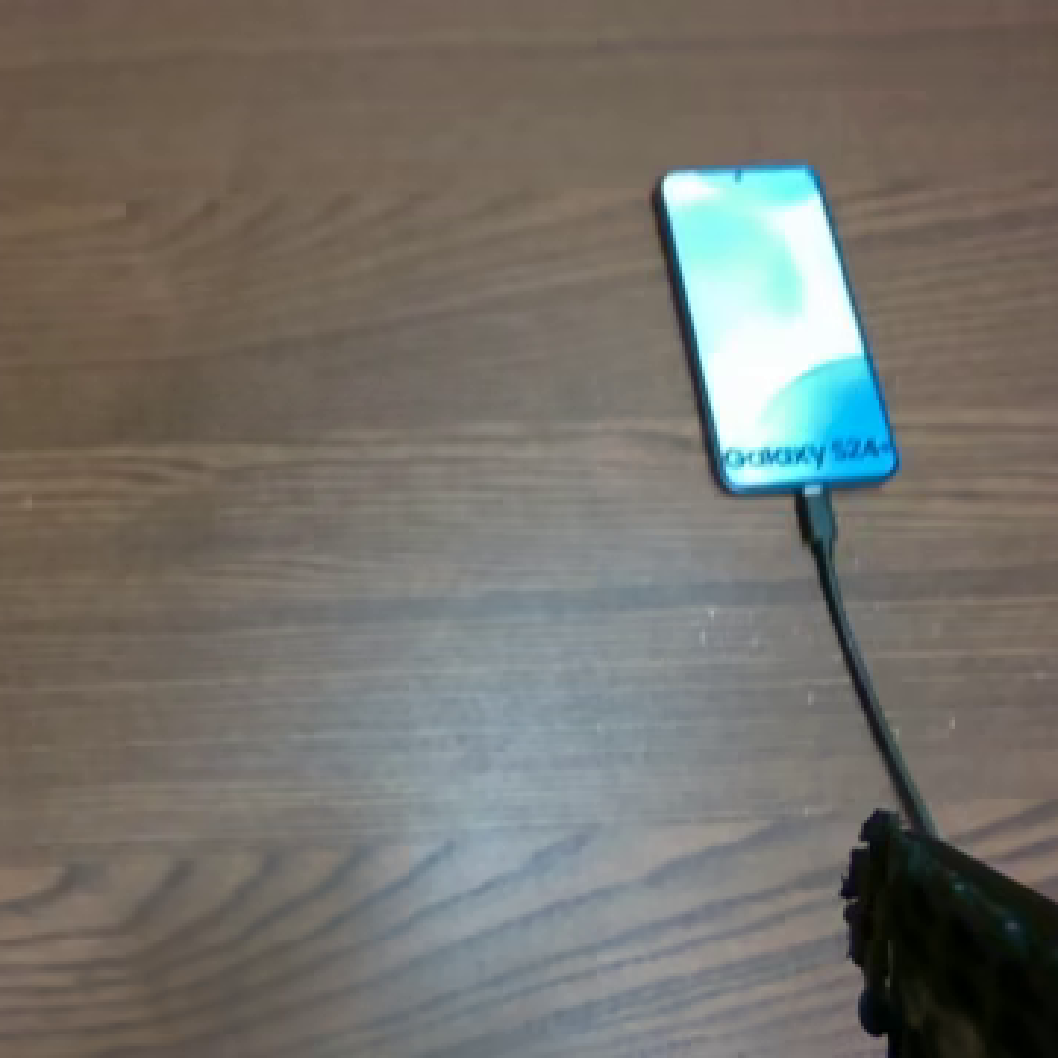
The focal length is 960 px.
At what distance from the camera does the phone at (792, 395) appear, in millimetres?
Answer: ~399 millimetres
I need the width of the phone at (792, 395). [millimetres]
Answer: ~78 millimetres
